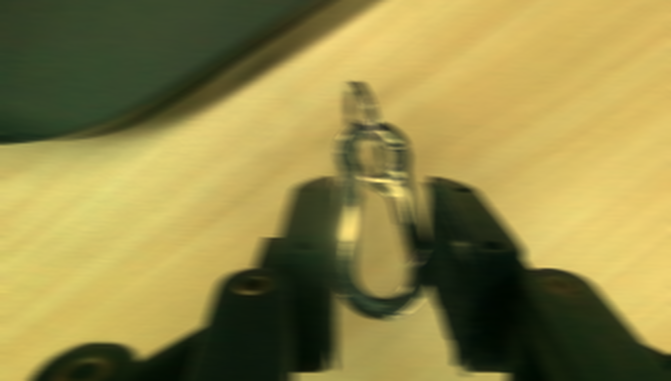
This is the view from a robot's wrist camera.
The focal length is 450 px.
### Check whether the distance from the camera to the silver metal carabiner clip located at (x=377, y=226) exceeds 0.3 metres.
Nope

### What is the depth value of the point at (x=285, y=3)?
0.149 metres

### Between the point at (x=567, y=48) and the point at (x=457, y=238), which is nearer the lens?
The point at (x=457, y=238)

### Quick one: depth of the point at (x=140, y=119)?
0.145 metres

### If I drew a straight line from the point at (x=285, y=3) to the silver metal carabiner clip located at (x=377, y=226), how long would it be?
0.084 metres

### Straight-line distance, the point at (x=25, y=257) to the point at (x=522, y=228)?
0.180 metres

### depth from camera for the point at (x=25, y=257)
0.152 metres

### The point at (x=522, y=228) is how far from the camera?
0.171 metres

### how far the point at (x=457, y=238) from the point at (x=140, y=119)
0.111 metres

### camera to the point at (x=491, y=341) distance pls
0.081 metres

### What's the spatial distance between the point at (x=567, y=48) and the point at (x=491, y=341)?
0.129 metres

